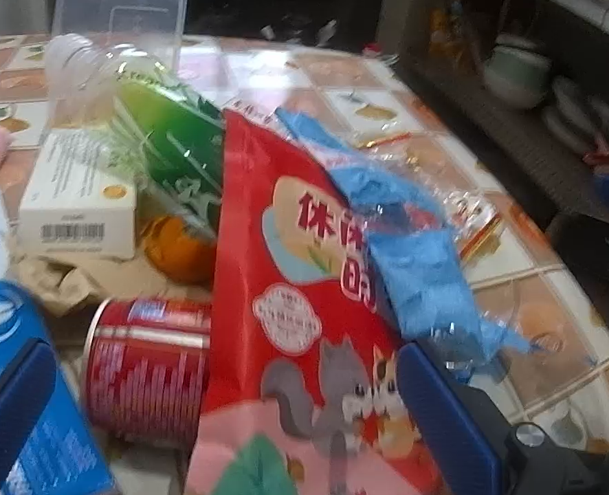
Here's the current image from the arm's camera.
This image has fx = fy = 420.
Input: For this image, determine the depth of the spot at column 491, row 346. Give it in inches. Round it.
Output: 7in
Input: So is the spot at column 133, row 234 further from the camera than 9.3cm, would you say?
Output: yes
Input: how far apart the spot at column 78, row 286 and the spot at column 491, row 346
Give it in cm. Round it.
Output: 20cm
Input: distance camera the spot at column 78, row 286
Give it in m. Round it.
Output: 0.18m
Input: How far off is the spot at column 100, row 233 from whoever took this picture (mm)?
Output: 214mm
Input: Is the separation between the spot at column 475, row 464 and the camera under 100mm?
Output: yes
